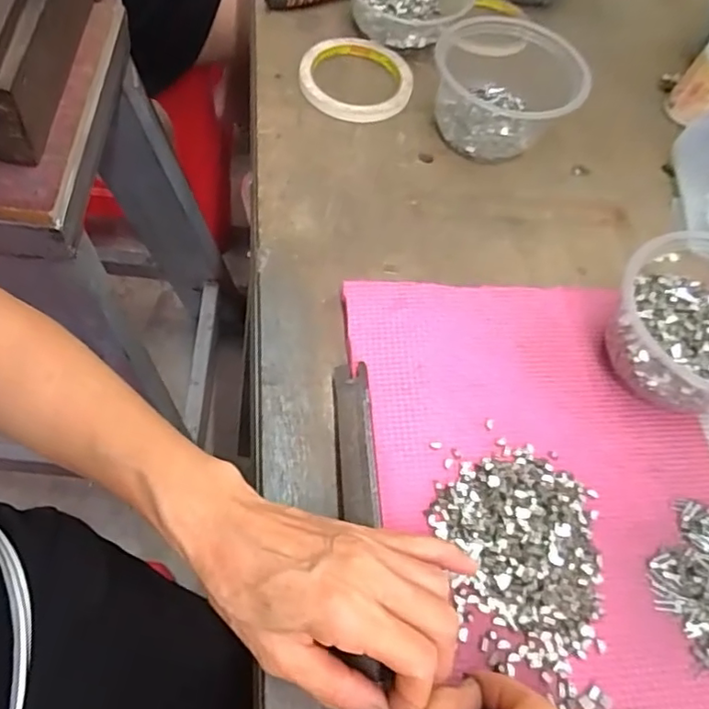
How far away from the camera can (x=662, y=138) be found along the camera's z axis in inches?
22.21

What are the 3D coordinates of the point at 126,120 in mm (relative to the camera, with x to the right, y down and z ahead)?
(-279, -282, 681)

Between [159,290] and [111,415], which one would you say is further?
[159,290]

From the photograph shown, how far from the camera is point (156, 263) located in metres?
1.000

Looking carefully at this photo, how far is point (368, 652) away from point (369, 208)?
0.321 meters

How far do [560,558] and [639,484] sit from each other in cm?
8.1

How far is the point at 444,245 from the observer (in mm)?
460

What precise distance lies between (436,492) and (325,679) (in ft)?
0.410

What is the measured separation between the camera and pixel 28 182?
0.457 metres

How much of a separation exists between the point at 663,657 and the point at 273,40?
53.6 centimetres

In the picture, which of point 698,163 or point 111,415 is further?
point 698,163

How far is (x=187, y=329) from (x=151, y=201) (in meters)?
0.385

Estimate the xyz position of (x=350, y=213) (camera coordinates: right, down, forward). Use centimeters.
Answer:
(-0.8, -10.8, 46.2)

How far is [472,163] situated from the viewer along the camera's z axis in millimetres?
507

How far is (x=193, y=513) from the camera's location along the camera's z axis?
27.9 cm

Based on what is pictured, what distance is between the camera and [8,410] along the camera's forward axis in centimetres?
30.6

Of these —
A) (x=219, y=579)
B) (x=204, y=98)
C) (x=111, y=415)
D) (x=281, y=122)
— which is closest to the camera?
(x=219, y=579)

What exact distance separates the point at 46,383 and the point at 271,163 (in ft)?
0.847

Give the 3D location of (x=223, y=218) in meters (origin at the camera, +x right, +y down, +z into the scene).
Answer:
(-0.324, -0.326, 1.387)

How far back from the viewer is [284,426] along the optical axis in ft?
1.205

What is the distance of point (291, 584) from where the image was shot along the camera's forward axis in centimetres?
25.9

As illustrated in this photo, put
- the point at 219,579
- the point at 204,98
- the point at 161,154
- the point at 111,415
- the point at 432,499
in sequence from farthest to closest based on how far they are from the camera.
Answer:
1. the point at 204,98
2. the point at 161,154
3. the point at 432,499
4. the point at 111,415
5. the point at 219,579

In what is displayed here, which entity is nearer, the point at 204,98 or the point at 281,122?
the point at 281,122
